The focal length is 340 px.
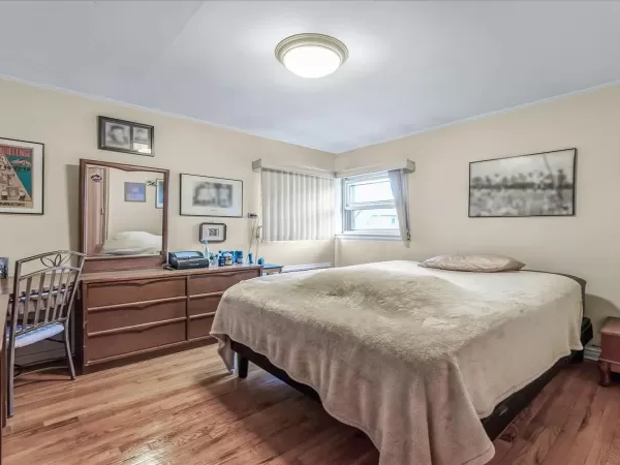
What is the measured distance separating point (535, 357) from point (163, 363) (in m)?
2.69

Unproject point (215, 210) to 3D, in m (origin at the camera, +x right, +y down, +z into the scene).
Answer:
(-1.06, -0.25, 3.84)

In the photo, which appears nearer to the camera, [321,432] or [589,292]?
[321,432]

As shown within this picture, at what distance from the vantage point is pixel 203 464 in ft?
5.35

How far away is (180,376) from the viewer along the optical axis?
8.52 feet

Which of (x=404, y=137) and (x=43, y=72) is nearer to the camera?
(x=43, y=72)

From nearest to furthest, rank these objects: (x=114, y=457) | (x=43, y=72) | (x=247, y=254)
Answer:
(x=114, y=457) → (x=43, y=72) → (x=247, y=254)

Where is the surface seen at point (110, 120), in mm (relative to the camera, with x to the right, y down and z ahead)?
(-1816, -1022, 3136)

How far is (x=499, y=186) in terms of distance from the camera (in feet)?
10.9

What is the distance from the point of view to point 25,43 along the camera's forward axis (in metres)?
2.21

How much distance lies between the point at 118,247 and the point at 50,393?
1.26m

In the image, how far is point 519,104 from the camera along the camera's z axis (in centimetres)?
315

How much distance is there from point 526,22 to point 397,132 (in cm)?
220

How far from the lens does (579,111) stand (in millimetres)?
2842

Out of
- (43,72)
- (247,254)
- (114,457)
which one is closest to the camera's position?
(114,457)

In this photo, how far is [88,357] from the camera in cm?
264

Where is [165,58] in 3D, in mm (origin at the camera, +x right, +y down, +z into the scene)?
(-991, -1203, 2366)

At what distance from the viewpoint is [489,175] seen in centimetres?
338

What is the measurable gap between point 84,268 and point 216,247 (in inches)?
49.7

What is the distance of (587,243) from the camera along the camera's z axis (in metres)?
2.80

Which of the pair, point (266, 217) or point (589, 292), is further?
point (266, 217)

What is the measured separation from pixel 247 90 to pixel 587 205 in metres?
3.03

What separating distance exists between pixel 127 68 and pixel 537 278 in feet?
11.3
